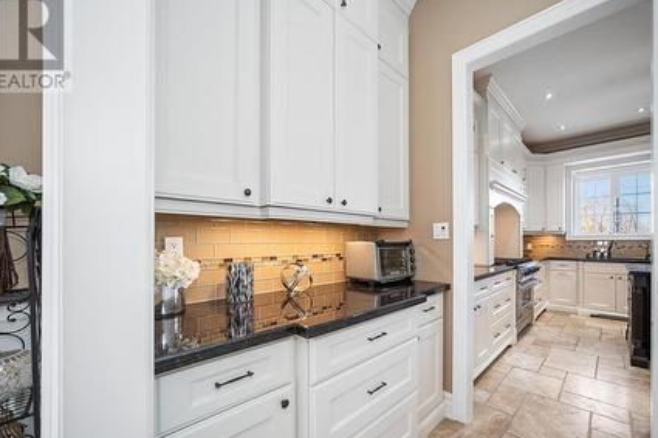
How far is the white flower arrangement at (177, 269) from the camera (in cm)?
116.3
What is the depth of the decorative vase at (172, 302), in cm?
121.5
